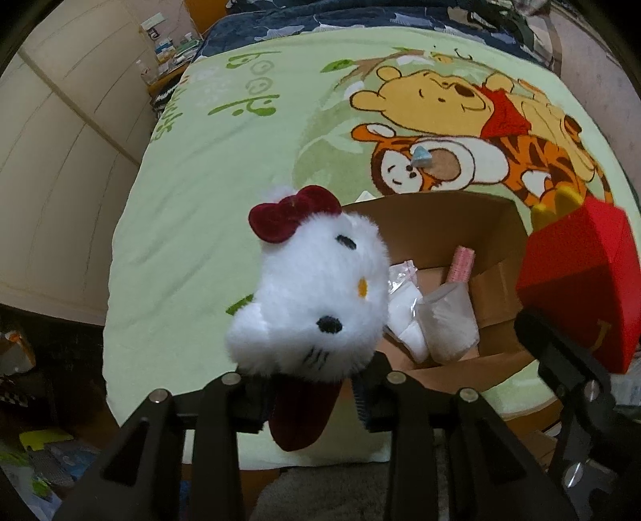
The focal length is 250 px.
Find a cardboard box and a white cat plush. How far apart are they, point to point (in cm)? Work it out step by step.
Cardboard box: pixel (424, 227), depth ≈ 24.4 cm
White cat plush: pixel (315, 319), depth ≈ 7.4 cm
Gap across the image ≈ 13.2 cm
Depth gap = 24.4 - 7.4 = 17.0 cm
Straight-line distance = √(gap across the image² + depth gap²) = √(13.2² + 17.0²) = 21.5 cm
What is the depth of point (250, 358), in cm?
7.6
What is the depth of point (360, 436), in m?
0.269
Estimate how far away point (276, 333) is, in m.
0.074
